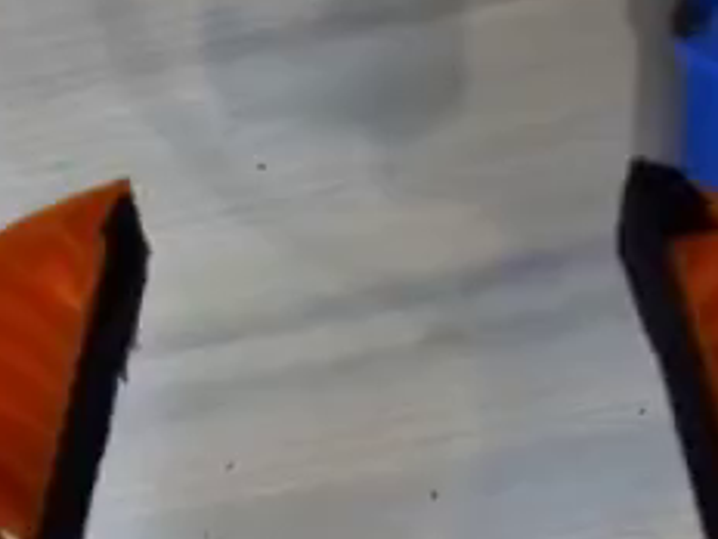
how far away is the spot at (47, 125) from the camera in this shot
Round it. 34 cm, roughly.
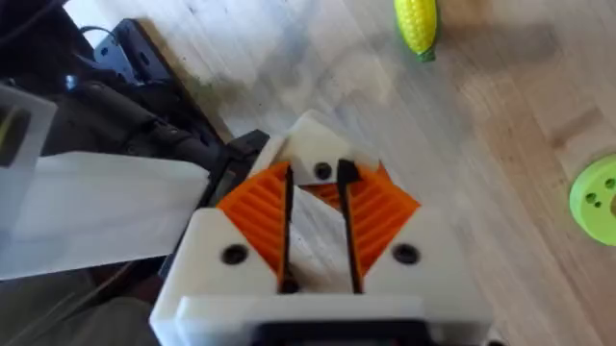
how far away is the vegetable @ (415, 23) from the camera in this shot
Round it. 30 cm, roughly.
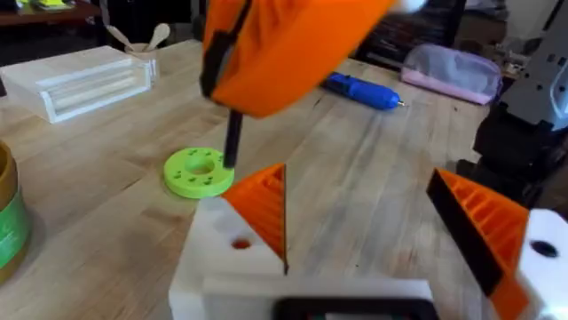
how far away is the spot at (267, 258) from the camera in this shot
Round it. 10 cm, roughly.
